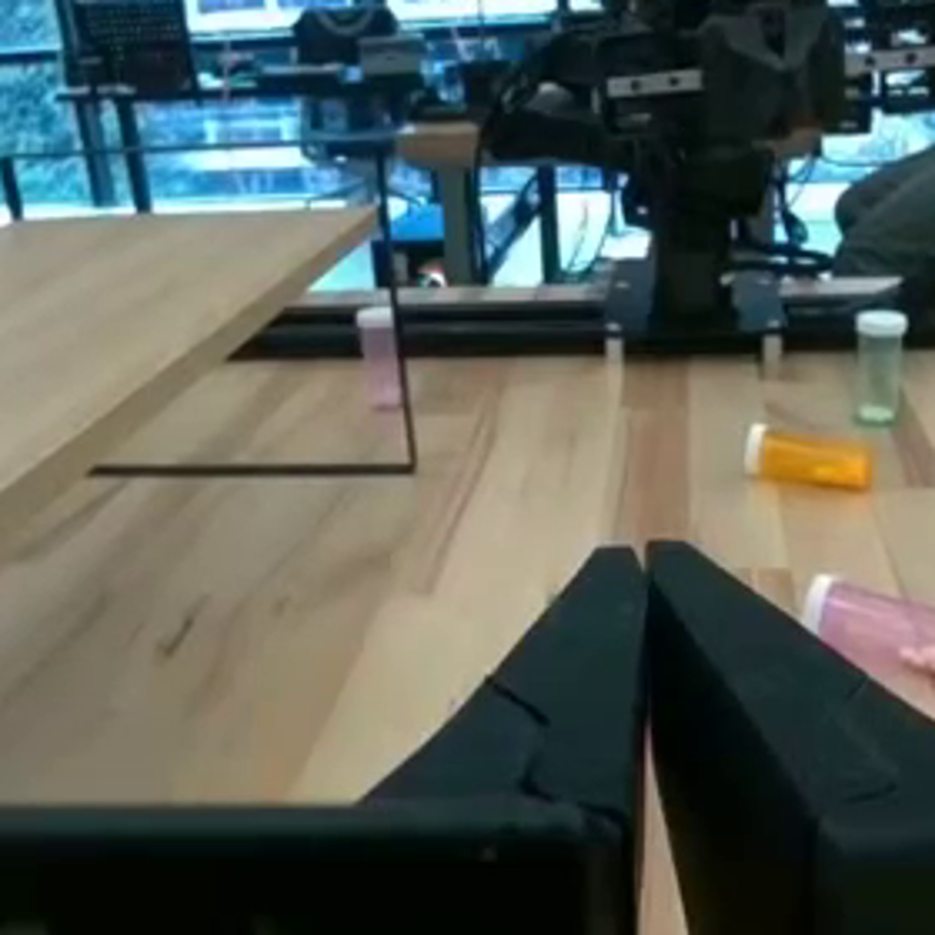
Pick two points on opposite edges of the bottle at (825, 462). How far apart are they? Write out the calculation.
True span ≈ 6.3 cm
Edge pixels: (745, 448), (870, 470)
Span in pixels = √((870 - 745)² + (470 - 448)²) = 127 px
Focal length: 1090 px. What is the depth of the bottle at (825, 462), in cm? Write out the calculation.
Distance = focal length · true span / span in pixels = 1090 · 6.3 / 127 = 54.1 cm
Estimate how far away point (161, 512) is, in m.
0.57
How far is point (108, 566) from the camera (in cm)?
51.6
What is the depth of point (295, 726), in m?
0.39
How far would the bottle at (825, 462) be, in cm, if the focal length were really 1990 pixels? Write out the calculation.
Distance = focal length · true span / span in pixels = 1990 · 6.3 / 127 = 98.7 cm
